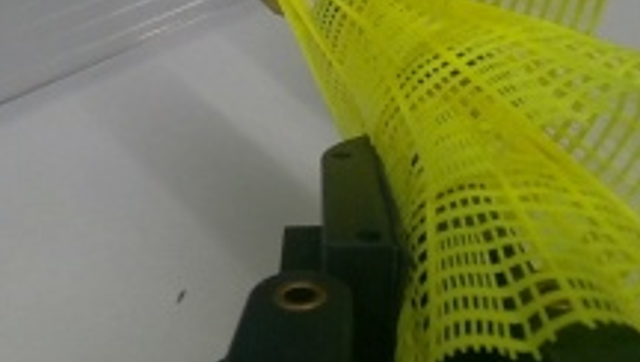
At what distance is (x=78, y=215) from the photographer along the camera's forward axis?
17.0 cm

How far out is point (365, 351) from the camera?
7.4 centimetres

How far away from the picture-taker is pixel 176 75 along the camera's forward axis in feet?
0.666

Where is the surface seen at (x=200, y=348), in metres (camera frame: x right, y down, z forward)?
(-0.027, 0.038, 0.150)

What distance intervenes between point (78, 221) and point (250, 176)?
46 millimetres

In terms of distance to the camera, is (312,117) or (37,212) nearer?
(37,212)

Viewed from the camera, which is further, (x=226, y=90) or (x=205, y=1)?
(x=205, y=1)

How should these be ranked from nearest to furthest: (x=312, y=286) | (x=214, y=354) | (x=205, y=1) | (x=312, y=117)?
1. (x=312, y=286)
2. (x=214, y=354)
3. (x=312, y=117)
4. (x=205, y=1)

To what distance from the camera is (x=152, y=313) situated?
15.5 centimetres

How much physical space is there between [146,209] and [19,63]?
7.1 cm

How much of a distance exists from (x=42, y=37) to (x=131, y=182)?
0.069m

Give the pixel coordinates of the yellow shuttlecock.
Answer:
(496,152)

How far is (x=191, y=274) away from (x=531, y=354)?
112 millimetres

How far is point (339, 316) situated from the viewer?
0.065m

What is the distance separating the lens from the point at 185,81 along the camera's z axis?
0.201 m

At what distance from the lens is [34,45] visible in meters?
0.207

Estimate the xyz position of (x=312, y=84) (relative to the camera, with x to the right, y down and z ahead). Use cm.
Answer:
(-0.2, -3.1, 20.4)

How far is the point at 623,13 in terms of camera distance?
0.768 ft
